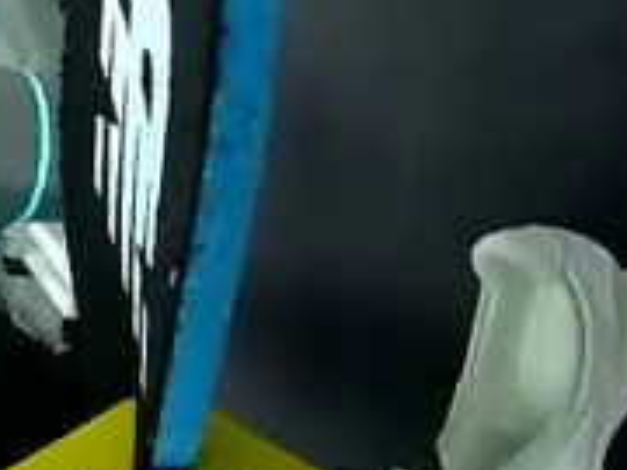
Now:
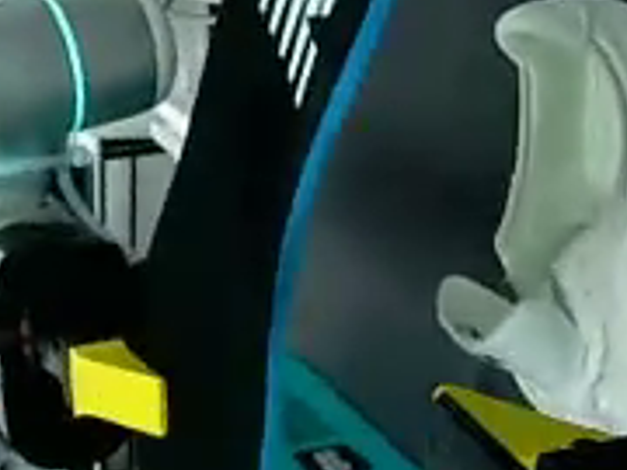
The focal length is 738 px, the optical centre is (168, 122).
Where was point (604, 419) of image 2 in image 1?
out of view
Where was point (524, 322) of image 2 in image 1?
out of view
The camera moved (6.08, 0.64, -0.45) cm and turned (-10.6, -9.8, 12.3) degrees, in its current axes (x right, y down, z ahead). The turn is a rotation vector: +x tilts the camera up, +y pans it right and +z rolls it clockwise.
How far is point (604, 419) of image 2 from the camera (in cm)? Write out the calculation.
Match in image 1: out of view, so can't triangulate
Depth by eye: about 28.2 cm
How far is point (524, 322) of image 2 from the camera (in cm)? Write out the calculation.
Match in image 1: out of view, so can't triangulate
Depth by eye: about 26.2 cm
